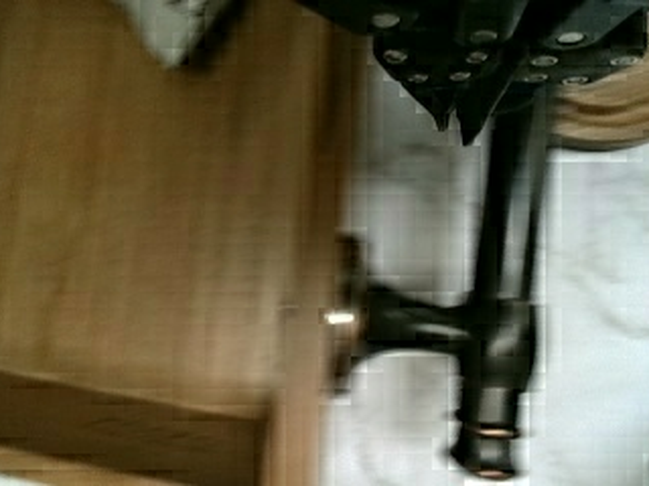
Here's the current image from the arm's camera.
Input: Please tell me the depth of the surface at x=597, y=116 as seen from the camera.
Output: 26.3 cm
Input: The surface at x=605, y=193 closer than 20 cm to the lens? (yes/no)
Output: no
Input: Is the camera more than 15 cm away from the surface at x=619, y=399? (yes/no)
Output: yes
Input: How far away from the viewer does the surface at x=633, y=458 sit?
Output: 26.8 cm
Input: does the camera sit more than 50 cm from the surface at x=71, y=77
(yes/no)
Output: no
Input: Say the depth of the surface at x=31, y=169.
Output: 27.1 cm
